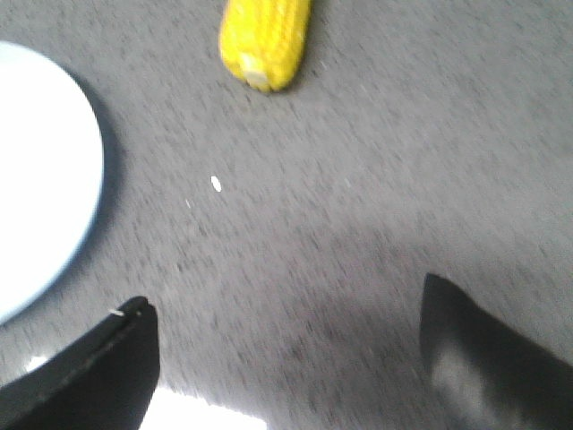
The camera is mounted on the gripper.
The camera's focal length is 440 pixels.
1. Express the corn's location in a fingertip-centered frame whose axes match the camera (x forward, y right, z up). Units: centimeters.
(15.2, -1.5, 13.6)
